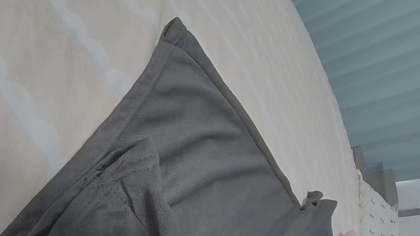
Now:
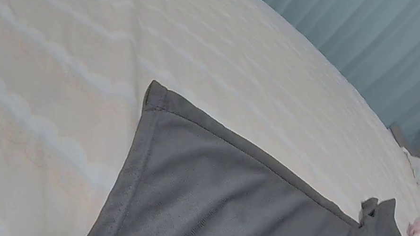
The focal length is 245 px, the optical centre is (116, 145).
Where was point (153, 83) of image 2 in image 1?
[175, 19]
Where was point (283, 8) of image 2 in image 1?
[299, 2]
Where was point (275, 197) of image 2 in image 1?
[243, 152]
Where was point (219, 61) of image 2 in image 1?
[231, 24]
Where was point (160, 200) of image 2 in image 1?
[159, 116]
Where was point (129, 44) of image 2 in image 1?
out of view
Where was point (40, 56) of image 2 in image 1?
out of view
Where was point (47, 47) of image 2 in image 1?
out of view
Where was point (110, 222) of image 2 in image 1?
[118, 120]
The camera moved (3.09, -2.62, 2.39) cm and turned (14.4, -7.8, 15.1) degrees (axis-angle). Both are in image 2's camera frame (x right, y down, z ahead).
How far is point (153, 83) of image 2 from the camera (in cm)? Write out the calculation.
Same point in image 1: (175, 19)
Lens distortion: too large to triangulate
Depth by eye ≈ 23.0 cm
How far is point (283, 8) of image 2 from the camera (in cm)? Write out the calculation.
Same point in image 1: (299, 2)
Lens distortion: too large to triangulate
Depth by eye ≈ 110.0 cm
